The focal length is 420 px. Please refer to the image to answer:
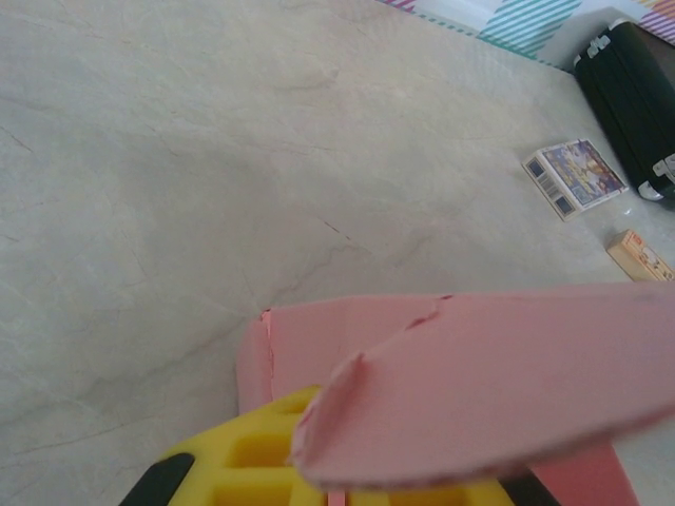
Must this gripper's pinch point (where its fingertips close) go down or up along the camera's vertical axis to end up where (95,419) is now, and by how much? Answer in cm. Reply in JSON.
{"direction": "down", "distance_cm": 2.4}

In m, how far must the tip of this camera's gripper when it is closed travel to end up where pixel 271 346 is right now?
0.077

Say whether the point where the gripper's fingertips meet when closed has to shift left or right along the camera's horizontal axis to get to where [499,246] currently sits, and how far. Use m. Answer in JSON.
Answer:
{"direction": "right", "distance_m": 0.114}

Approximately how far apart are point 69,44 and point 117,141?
69mm

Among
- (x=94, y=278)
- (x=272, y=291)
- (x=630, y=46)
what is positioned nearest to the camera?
(x=94, y=278)

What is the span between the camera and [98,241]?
17.8 centimetres

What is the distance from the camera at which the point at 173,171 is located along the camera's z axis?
0.209m

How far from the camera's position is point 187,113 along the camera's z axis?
9.07 inches

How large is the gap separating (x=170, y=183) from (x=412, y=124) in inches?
7.31

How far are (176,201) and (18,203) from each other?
63mm

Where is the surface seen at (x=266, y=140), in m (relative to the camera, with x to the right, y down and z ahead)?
(-0.038, -0.067, 0.244)

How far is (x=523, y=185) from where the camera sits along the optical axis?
1.084 feet

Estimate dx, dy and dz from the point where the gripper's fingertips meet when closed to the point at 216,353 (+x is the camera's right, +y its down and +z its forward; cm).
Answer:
(-4.9, 0.7, 8.2)

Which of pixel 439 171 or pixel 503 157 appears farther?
pixel 503 157

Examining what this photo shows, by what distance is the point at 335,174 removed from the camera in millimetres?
253

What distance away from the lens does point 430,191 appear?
0.922 ft

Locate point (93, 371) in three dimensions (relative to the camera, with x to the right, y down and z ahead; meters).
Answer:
(-0.090, 0.044, 0.154)

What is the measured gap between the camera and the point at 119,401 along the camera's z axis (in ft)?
0.502

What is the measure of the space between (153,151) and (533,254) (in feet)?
0.832

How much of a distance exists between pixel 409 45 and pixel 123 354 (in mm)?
337

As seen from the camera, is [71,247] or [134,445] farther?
[71,247]

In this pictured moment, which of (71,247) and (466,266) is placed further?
(466,266)

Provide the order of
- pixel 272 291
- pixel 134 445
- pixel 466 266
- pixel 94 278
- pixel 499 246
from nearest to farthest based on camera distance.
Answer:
1. pixel 134 445
2. pixel 94 278
3. pixel 272 291
4. pixel 466 266
5. pixel 499 246

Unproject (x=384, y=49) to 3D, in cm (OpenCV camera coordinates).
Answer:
(4.4, -17.2, 34.5)

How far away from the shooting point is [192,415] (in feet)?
0.526

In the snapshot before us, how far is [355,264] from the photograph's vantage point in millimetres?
227

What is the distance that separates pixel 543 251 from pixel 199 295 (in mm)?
243
